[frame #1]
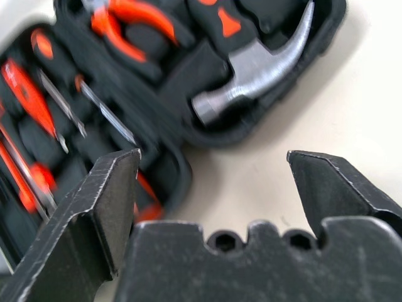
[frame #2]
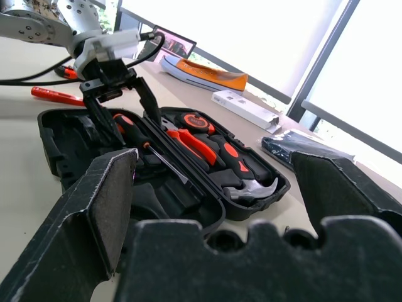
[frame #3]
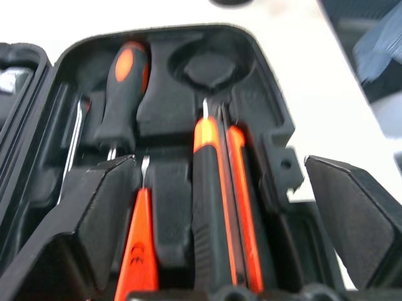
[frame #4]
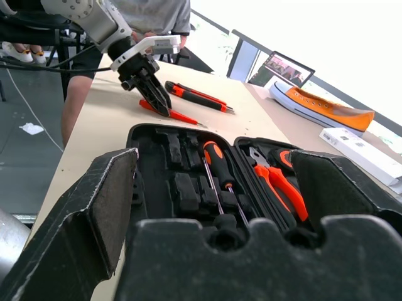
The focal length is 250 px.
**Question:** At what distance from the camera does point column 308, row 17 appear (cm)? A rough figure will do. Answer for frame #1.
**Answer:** 17 cm.

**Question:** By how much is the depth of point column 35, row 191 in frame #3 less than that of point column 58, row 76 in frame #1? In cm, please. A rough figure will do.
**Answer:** 10 cm.

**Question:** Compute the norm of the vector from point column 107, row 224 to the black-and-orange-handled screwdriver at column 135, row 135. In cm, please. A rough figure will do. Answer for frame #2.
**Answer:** 28 cm.

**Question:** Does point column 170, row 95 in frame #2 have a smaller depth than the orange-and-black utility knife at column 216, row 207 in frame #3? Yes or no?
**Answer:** No.

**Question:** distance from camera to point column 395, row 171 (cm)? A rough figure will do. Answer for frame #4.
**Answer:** 48 cm.

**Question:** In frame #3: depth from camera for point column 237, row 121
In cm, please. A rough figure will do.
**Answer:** 14 cm.

